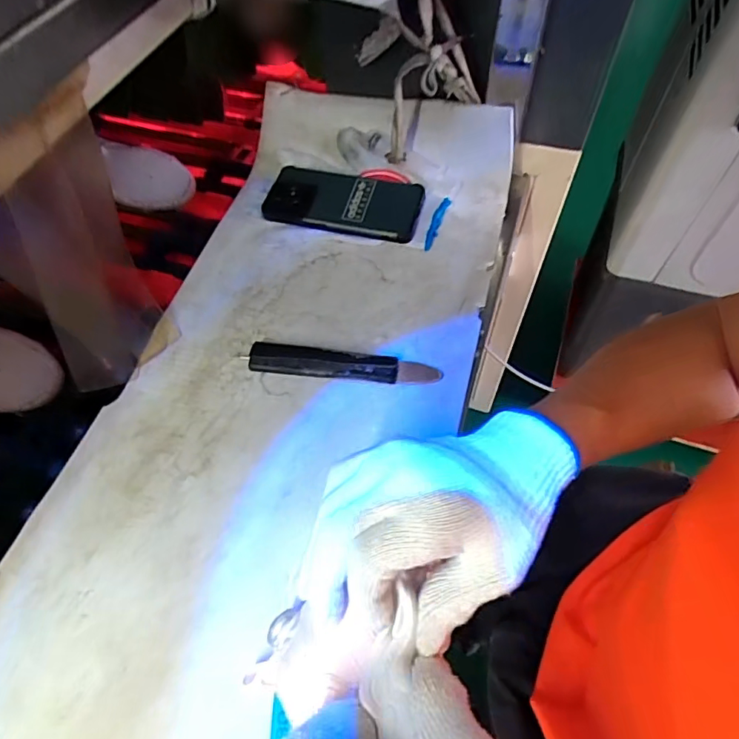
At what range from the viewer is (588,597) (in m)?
0.447

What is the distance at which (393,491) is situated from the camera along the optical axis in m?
0.280

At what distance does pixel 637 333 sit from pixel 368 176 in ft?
1.086

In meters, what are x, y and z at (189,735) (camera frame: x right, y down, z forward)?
(-0.114, 0.231, 0.332)

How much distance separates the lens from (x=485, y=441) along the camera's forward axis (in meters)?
0.314

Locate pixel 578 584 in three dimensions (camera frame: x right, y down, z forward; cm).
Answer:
(18.8, 19.3, 46.4)

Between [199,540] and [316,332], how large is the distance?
0.201 metres

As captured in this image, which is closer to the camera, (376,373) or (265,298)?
(376,373)

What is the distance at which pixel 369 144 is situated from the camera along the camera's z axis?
55.2cm

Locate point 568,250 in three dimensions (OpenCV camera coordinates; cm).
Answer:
(52.1, -31.2, 130.8)

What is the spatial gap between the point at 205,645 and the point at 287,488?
4.60 inches

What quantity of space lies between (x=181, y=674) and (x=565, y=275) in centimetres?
133.3

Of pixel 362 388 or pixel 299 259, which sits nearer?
pixel 362 388

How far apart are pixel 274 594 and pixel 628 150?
93.8 centimetres

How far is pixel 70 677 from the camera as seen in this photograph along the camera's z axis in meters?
0.347

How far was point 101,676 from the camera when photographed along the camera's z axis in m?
0.348

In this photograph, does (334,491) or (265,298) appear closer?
(334,491)

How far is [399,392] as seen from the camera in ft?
1.441

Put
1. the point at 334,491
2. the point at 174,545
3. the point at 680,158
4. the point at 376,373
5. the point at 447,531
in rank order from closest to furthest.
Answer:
the point at 447,531 → the point at 334,491 → the point at 174,545 → the point at 376,373 → the point at 680,158

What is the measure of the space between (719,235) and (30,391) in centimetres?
84.5

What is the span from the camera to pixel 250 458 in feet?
1.378

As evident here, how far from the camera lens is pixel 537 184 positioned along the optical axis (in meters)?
0.595

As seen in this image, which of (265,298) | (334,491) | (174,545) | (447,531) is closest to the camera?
(447,531)
